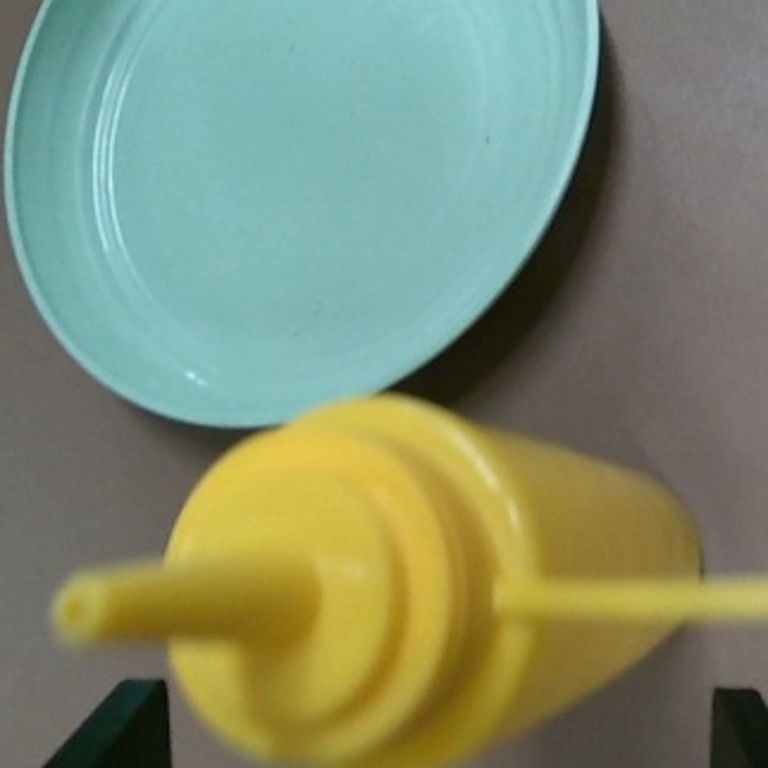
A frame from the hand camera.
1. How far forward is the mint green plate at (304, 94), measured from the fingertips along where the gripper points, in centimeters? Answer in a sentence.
The fingertips would come level with the mint green plate after a forward move of 14.3 cm.
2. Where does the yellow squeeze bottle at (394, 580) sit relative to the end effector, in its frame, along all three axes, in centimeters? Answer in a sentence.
For the tool tip to get to the yellow squeeze bottle at (394, 580), move it 0.3 cm to the left, 4.2 cm up and 5.3 cm back.
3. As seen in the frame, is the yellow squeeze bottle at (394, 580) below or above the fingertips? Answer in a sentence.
In the frame, the yellow squeeze bottle at (394, 580) is above the fingertips.
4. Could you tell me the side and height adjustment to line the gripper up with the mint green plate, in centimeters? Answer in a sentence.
Pointing the fingers straight at the mint green plate calls for a shift of 5.2 cm to the left and 13.1 cm up.
